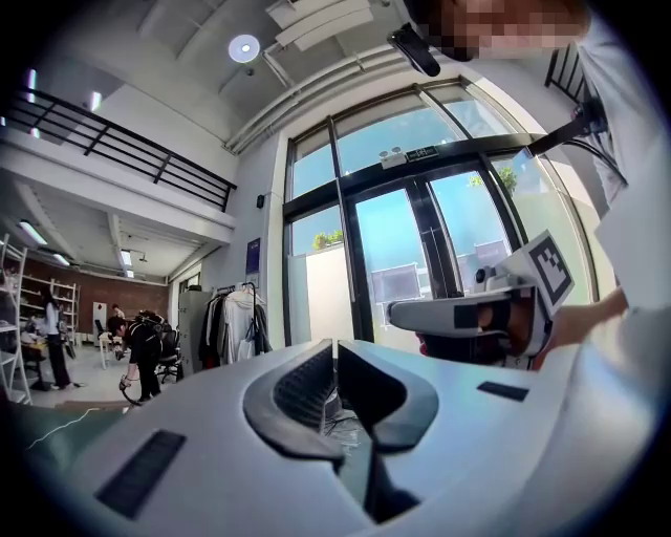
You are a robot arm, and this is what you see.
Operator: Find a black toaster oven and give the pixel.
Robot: I can't see the black toaster oven here.
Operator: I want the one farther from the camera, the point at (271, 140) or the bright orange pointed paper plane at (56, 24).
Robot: I don't see the bright orange pointed paper plane anywhere in the frame.
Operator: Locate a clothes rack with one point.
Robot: (237, 325)
